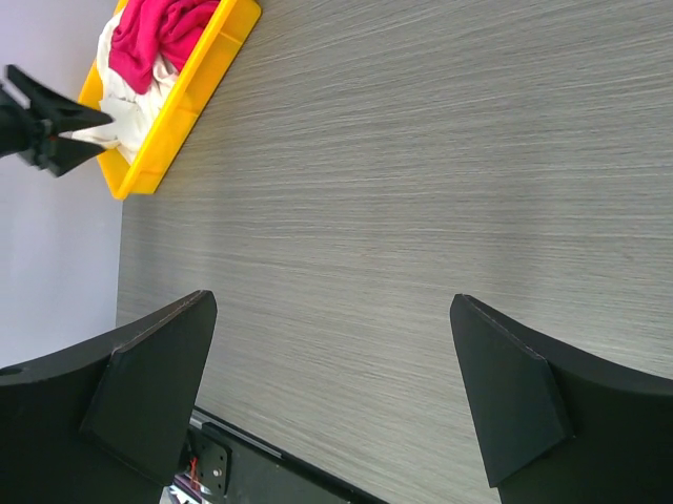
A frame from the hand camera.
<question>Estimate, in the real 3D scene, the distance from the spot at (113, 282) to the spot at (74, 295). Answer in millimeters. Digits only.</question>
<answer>68</answer>
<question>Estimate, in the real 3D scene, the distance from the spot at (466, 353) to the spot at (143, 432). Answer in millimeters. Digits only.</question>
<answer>94</answer>
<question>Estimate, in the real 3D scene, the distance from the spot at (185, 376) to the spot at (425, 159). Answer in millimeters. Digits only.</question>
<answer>332</answer>
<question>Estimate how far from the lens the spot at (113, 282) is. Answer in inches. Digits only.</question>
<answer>31.5</answer>
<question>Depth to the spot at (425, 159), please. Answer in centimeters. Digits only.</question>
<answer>39.9</answer>
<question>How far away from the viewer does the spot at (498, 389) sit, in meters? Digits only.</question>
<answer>0.105</answer>
